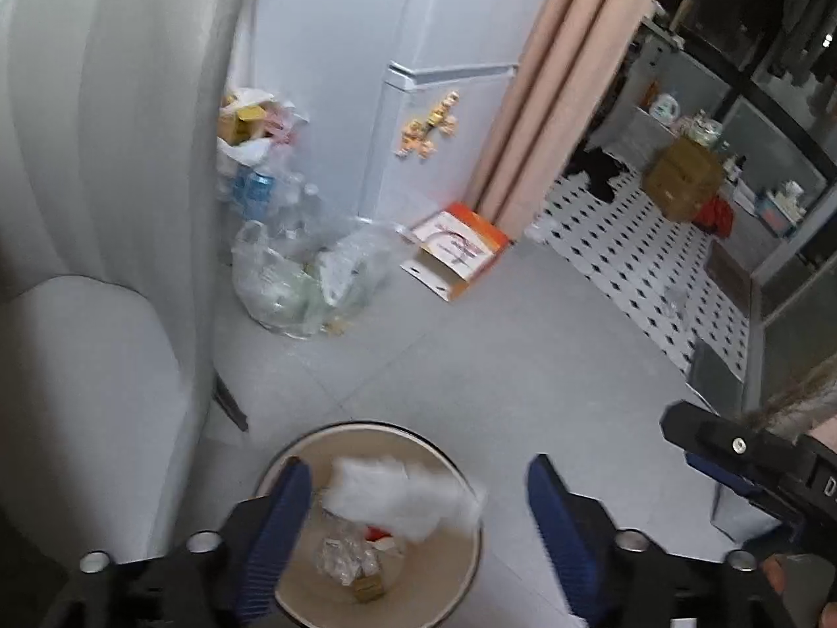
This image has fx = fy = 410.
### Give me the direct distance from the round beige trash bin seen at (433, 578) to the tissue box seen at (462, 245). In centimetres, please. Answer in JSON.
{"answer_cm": 87.4}

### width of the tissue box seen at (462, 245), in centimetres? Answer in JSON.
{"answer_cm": 22.1}

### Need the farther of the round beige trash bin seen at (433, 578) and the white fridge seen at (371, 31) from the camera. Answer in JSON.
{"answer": "white fridge"}

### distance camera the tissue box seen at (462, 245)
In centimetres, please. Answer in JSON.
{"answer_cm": 109.3}

